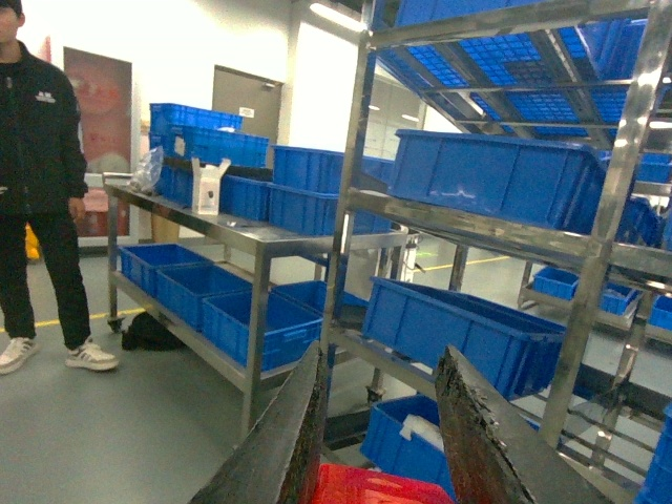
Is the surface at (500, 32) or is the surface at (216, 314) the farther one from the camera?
the surface at (216, 314)
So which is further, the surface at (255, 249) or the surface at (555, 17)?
the surface at (255, 249)
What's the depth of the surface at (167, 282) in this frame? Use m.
1.97 m
